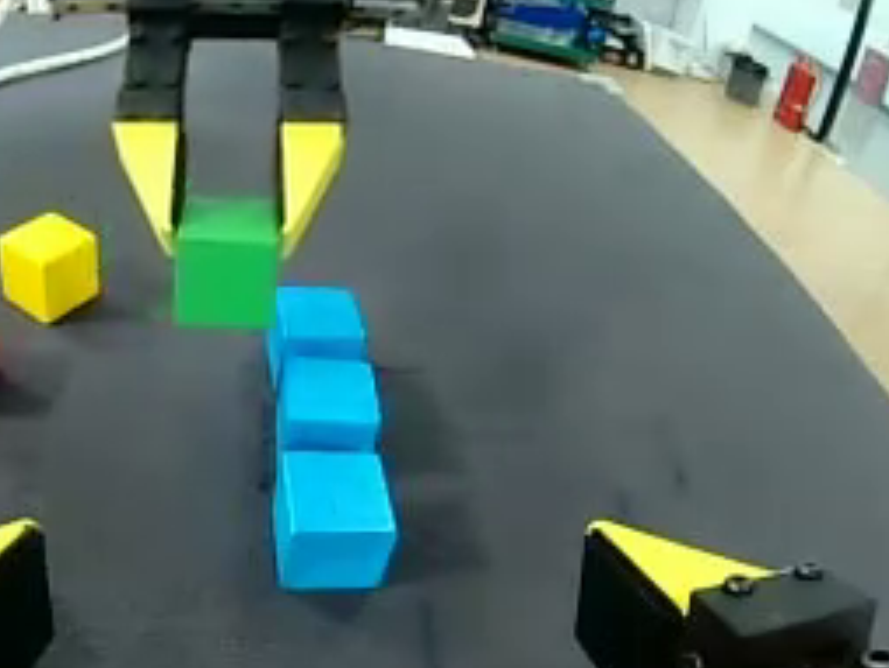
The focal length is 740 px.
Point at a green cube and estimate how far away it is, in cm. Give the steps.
Pixel: (229, 232)
Opposite edges: (176, 264), (278, 264)
Apparent size = 278 - 176 = 102 px
Physical size ≈ 2.9 cm
Depth = focal length · physical size / apparent size = 740 · 2.9 / 102 = 21.0 cm
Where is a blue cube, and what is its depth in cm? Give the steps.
Pixel: (330, 501)
Opposite edges: (274, 521), (393, 521)
Apparent size = 393 - 274 = 119 px
Physical size ≈ 3.2 cm
Depth = focal length · physical size / apparent size = 740 · 3.2 / 119 = 19.9 cm
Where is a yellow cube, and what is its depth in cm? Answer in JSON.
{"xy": [50, 257], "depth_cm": 27.3}
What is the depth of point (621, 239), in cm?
43.1
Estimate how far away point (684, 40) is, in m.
4.271
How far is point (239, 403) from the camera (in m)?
0.267
